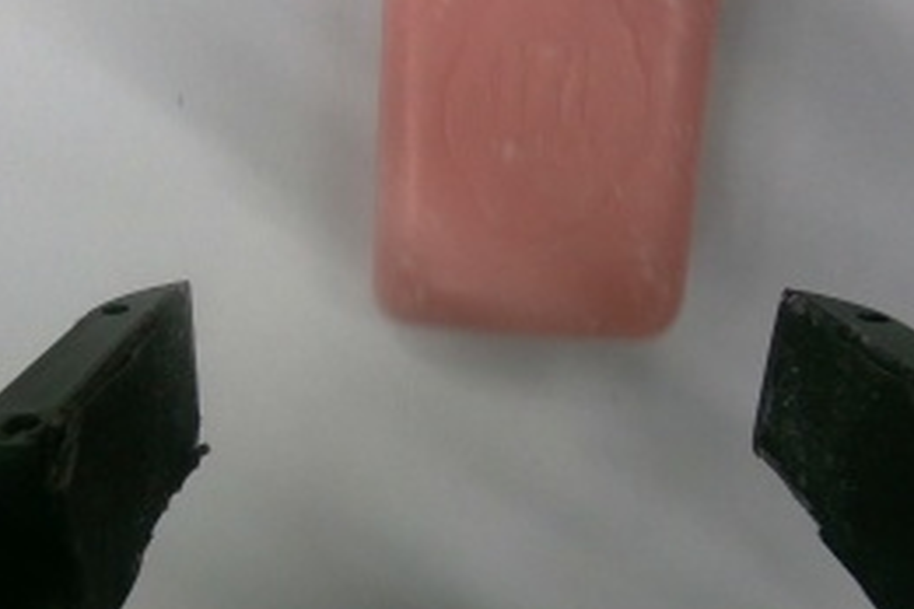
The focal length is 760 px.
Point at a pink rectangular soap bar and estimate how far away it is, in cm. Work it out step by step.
Pixel: (551, 96)
Edge pixels: (379, 98), (701, 109)
Size in pixels = sqrt((701 - 379)^2 + (109 - 98)^2) = 322 px
True size ≈ 5.2 cm
Distance = focal length * true size / size in pixels = 760 * 5.2 / 322 = 12.3 cm
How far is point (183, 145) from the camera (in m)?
0.154
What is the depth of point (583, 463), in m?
0.165
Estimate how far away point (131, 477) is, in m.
0.080
